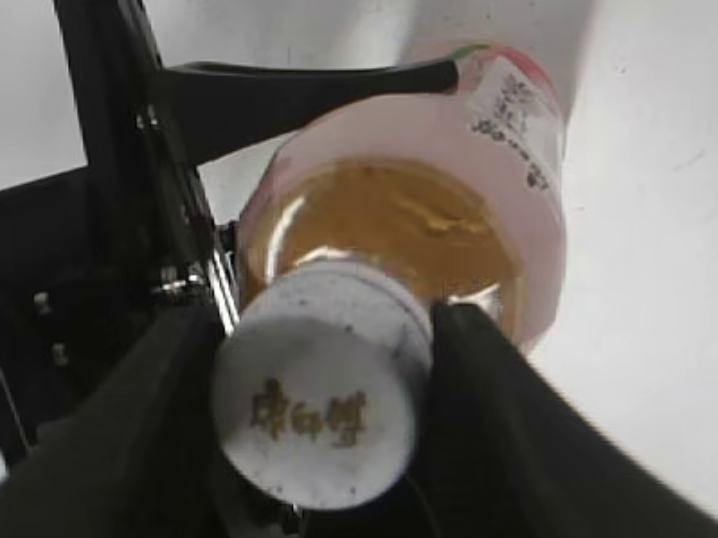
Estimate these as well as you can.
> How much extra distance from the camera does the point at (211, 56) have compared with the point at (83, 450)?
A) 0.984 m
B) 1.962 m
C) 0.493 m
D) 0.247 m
D)
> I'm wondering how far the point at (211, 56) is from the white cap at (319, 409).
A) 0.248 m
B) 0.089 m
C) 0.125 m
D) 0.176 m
A)
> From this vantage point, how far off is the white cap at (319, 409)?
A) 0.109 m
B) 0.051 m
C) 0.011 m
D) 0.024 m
A)
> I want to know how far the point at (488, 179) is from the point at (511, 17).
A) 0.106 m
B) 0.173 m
B)
